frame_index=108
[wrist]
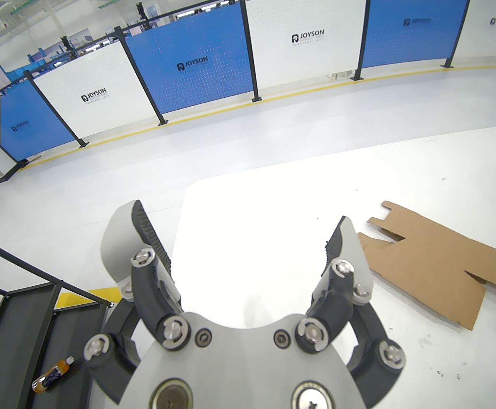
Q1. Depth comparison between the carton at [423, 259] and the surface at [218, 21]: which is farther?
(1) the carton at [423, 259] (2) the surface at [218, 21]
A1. 2

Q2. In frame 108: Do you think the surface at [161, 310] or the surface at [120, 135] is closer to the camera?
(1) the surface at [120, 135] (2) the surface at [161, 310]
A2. 2

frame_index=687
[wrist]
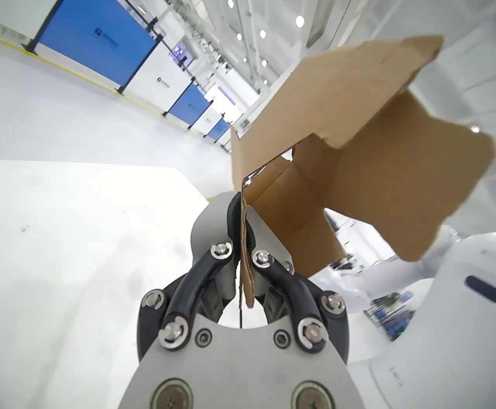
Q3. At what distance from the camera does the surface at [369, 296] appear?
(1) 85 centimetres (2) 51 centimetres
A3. 2

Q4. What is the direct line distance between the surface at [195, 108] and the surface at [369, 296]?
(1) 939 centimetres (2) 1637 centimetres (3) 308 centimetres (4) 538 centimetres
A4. 4

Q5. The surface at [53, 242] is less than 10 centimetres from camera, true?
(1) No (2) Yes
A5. 1

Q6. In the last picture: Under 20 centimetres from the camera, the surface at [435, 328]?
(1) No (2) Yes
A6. 1

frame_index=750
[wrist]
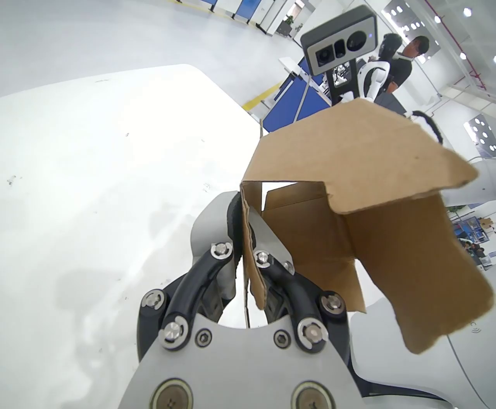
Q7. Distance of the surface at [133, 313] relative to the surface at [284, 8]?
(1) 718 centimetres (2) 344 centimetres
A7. 1

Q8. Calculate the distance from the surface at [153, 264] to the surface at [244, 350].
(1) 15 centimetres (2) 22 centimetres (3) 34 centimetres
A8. 2

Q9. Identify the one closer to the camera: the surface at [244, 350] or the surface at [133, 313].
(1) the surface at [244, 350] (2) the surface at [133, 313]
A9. 1

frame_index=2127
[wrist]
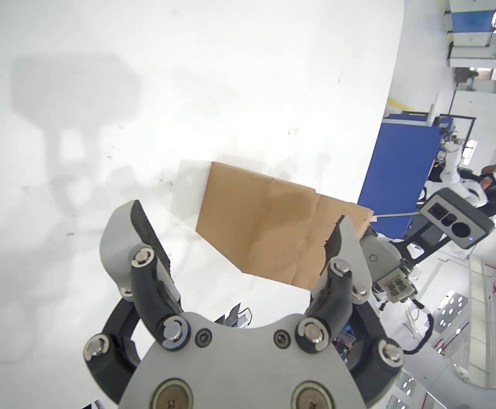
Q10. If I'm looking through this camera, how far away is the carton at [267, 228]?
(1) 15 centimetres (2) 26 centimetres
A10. 1

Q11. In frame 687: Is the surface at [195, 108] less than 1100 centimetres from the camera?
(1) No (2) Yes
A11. 2

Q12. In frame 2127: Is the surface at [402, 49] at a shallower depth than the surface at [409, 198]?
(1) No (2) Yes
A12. 1

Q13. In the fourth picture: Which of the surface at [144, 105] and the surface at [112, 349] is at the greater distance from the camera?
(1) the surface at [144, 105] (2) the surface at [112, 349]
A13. 1

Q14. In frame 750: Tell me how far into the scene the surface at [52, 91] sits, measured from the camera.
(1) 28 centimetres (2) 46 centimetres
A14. 1

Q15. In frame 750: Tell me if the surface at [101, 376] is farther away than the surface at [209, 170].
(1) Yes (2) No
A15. 2

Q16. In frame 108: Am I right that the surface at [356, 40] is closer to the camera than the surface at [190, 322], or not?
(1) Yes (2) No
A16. 2

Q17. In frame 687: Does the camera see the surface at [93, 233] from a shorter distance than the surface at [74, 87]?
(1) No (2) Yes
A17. 2

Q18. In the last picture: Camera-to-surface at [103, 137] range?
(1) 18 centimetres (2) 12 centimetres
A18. 2

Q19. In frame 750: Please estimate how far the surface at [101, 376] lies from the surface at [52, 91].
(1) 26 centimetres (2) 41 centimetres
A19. 2

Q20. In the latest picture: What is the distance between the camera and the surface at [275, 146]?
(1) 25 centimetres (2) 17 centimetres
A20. 1

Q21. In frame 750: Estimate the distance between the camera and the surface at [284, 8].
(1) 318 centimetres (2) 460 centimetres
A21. 2

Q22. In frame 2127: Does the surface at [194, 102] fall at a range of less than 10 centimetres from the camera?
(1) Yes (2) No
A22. 2

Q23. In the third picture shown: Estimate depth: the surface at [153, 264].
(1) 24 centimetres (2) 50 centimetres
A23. 1

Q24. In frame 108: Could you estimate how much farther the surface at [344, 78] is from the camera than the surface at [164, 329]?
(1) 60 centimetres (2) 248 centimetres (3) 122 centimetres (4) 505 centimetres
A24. 2

